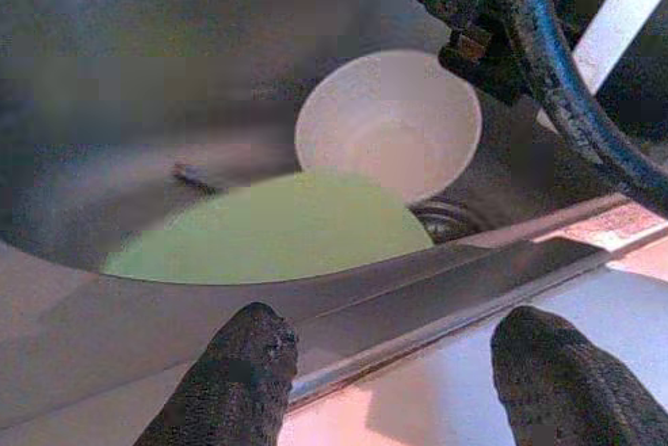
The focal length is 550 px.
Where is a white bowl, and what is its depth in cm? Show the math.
Pixel: (393, 119)
Endpoints: (312, 93), (475, 147)
Size in the image = sqrt((475 - 312)^2 + (147 - 93)^2) = 172 px
Physical size: about 15.2 cm
Depth = focal length * physical size / size in the image = 550 * 15.2 / 172 = 48.6 cm
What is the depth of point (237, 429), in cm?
7.0
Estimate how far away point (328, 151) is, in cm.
48.5
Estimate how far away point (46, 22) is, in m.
0.360
